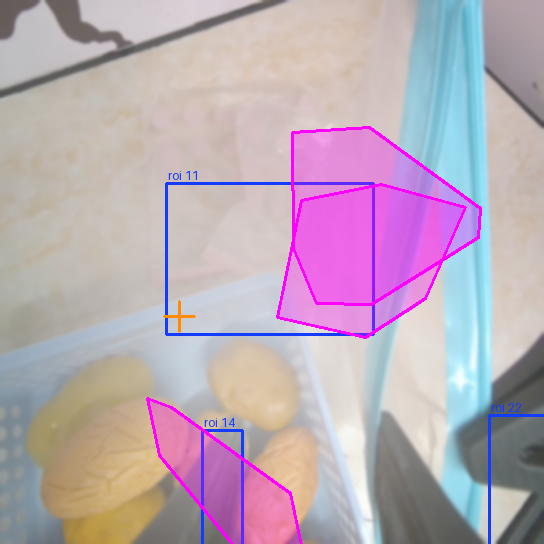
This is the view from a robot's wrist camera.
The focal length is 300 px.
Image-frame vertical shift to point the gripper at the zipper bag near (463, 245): up
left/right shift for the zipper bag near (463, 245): right by 4.9 cm
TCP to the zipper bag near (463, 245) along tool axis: 2.3 cm
